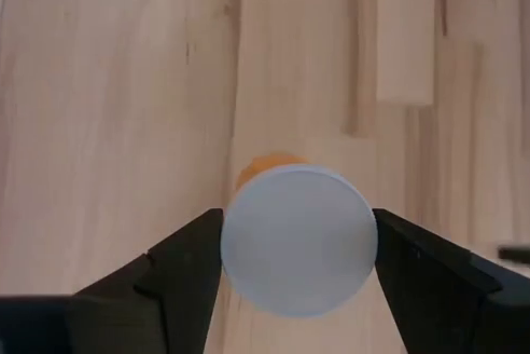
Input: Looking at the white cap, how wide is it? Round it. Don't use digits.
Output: four centimetres
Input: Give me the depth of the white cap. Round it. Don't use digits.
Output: ten centimetres
